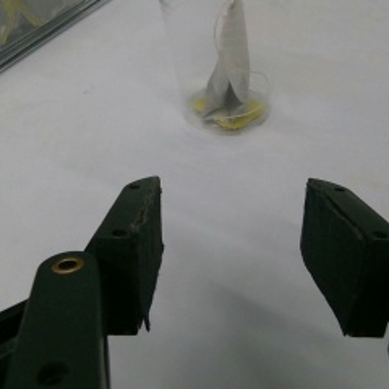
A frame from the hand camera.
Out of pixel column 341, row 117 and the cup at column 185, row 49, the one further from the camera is pixel column 341, row 117.
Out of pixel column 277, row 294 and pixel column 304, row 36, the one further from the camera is pixel column 304, row 36.
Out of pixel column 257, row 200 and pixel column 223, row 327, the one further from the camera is pixel column 257, row 200.
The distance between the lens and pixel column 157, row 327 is 12 centimeters.
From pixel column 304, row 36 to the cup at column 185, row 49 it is 12 centimeters.
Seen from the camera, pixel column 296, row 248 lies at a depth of 14 centimeters.
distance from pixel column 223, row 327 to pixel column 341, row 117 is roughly 13 centimeters
